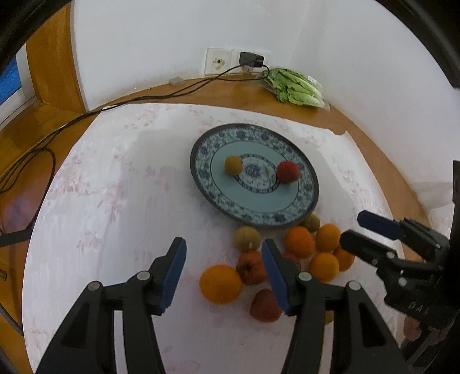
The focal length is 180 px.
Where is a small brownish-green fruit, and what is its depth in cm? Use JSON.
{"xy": [233, 162], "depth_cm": 20.7}
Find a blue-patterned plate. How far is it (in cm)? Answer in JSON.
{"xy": [253, 198], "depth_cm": 20.8}
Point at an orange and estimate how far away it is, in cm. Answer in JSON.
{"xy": [221, 284], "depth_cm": 12.6}
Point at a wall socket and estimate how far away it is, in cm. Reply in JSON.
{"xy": [219, 59], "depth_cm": 39.6}
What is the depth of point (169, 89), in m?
0.360
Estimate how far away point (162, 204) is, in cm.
18.8
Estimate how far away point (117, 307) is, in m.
0.063
